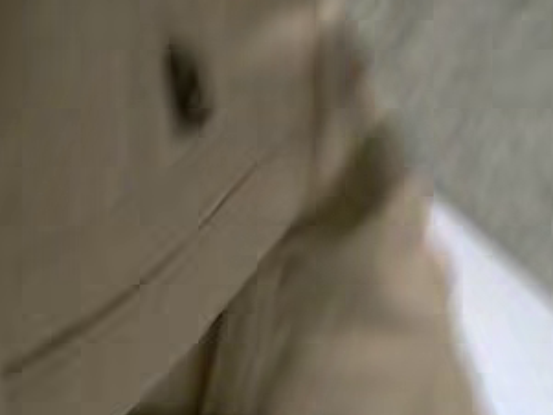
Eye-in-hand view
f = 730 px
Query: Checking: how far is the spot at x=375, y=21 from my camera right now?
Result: Its depth is about 57 cm.
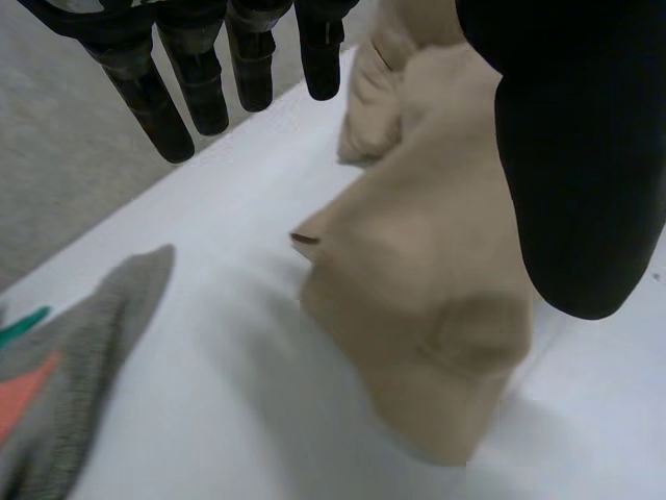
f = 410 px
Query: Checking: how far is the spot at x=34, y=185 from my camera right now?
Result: Its depth is about 48 cm.
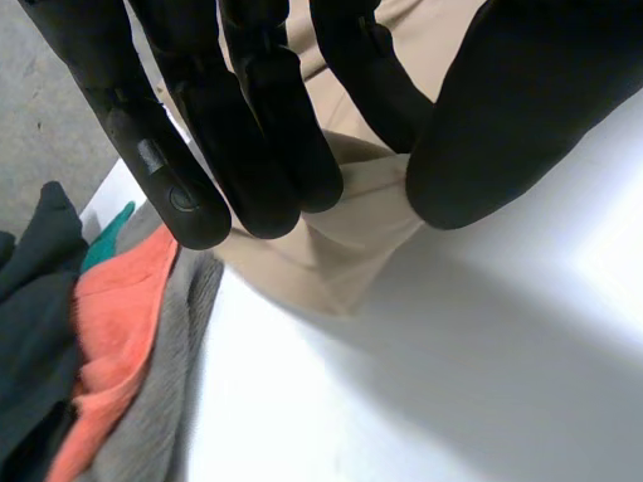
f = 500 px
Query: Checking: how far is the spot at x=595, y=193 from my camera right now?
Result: Its depth is about 22 cm.
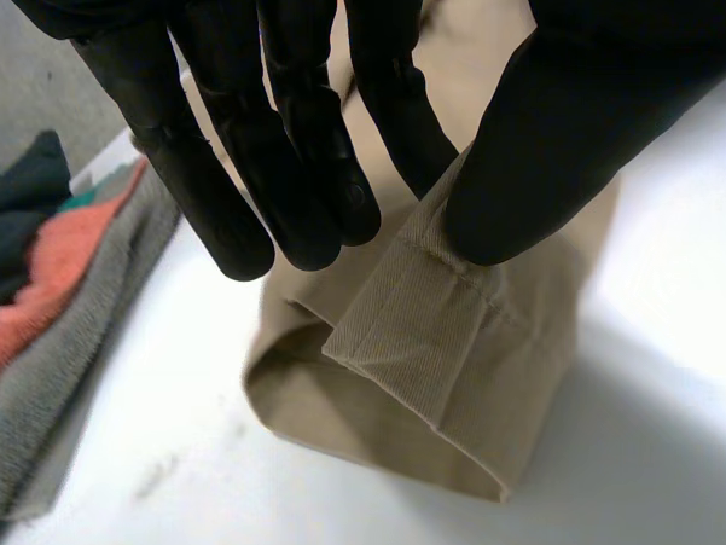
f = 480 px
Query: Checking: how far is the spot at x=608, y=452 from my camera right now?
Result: Its depth is about 14 cm.
